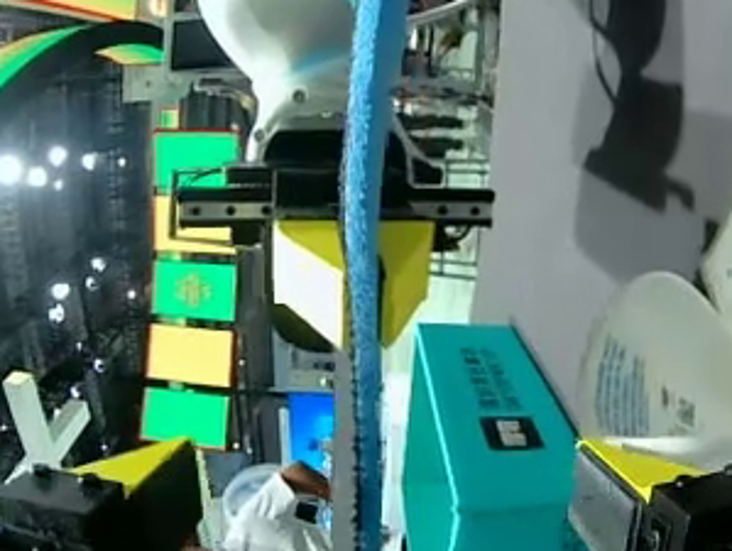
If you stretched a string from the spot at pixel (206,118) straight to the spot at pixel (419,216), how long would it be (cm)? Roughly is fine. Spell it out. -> Seven hundred five centimetres.
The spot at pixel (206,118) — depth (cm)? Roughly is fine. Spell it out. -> Six hundred fifty-eight centimetres.
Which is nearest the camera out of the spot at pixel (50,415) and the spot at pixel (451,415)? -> The spot at pixel (451,415).
